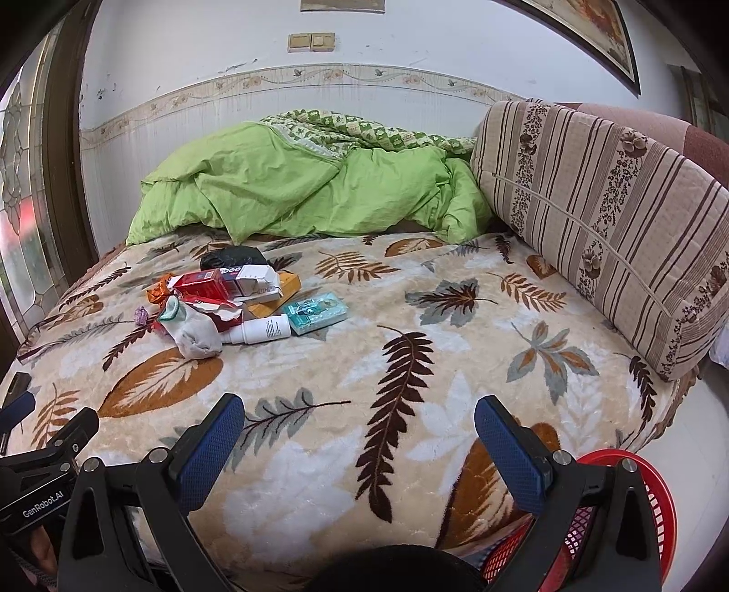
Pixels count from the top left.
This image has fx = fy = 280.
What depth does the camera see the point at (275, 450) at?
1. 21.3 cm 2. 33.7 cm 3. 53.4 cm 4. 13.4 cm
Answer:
1. 21.3 cm
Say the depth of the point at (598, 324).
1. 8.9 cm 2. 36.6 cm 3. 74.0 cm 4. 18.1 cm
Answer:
2. 36.6 cm
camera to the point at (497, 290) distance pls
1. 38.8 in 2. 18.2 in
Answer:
2. 18.2 in
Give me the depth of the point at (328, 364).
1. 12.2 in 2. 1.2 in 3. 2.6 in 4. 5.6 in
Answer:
1. 12.2 in
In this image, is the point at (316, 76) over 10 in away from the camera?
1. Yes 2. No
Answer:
1. Yes
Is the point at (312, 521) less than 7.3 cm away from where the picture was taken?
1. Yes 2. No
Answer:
2. No
